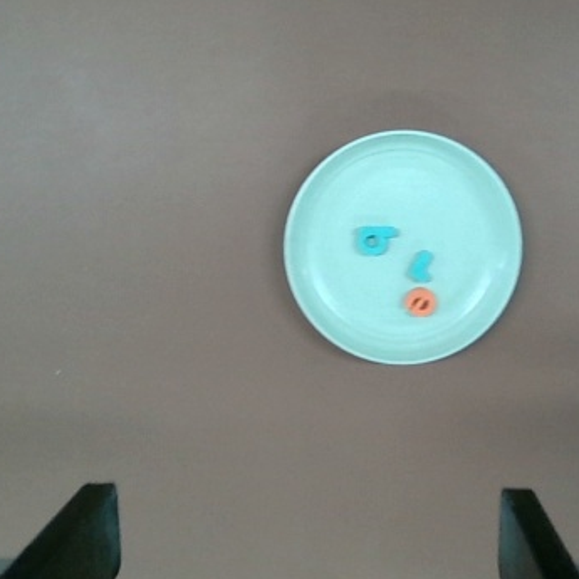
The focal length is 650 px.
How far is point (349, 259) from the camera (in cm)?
56.9
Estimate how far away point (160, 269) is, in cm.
57.7
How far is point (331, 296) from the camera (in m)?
0.57
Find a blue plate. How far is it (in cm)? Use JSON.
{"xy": [405, 212], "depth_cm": 56.5}
